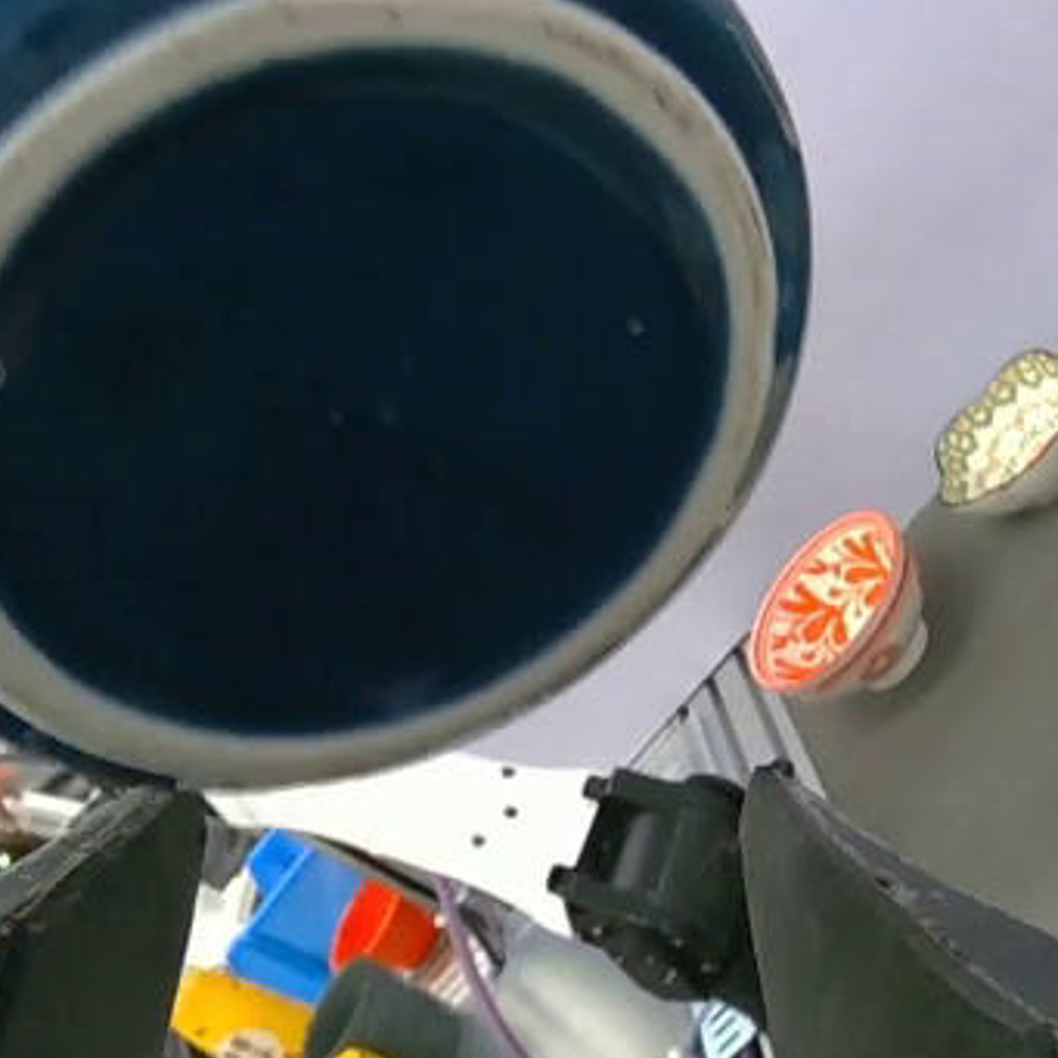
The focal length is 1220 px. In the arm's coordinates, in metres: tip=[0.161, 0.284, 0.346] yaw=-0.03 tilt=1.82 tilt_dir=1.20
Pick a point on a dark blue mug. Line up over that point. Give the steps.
Dark blue mug: pixel (277, 280)
Going straight down, the gripper lands: right of the image
Gap right in the image ≈ 0.043 m (as if seen from straight overhead; perspective puts the point's pixel left of the landing spot)
Gap up in the image ≈ -0.019 m
Image right, in the arm's axes = (cos(yaw), sin(yaw)) = (cos(-0.03), sin(-0.03)) = (1.000, -0.030)
Image up, in the arm's axes = (-sin(yaw), cos(yaw)) = (0.030, 1.000)
Move = gap right * image right + gap up * image up = 0.043 * (1.000, -0.030) + (-0.019) * (0.030, 1.000) = (0.042, -0.020) m
Goal = tip + move = (0.161, 0.284) + (0.042, -0.020) = (0.203, 0.264) m
Distance to move = sqrt(0.042^2 + (-0.020)^2) = 0.047 m
Already lined up (within 0.02 m)? 0.047 >= 0.02, so no
